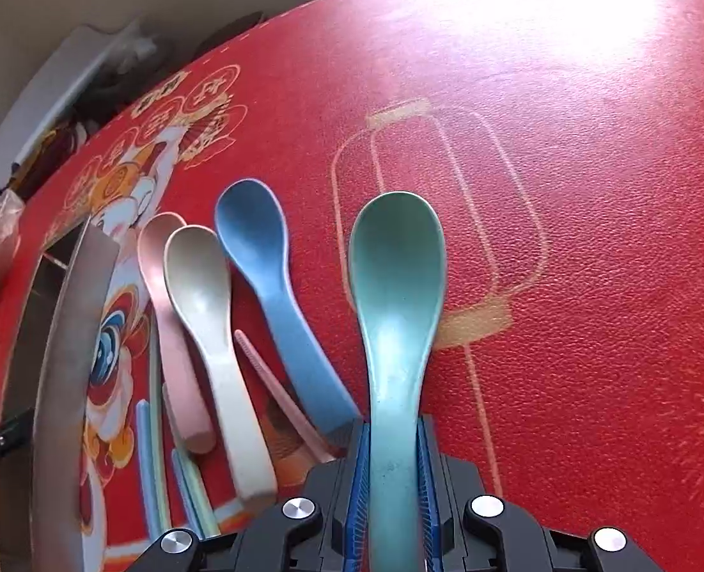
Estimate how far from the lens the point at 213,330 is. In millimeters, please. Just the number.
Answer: 175
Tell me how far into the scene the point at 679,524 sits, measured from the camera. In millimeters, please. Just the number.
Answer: 78
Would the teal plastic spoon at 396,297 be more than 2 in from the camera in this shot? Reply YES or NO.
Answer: YES
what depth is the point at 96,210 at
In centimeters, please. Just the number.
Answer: 34.0
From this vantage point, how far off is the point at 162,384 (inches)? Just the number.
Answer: 7.5
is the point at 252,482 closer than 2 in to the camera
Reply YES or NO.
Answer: NO
